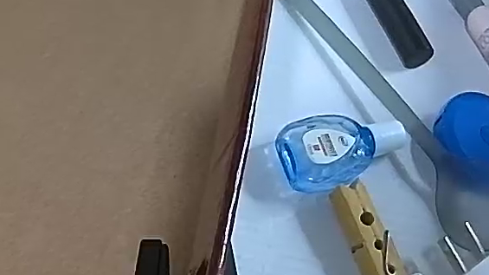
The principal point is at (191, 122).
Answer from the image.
Assuming the axes x forward, y right, z up, what is the location of the blue sanitizer bottle in cm relative to the camera?

(20.1, 5.3, -1.3)

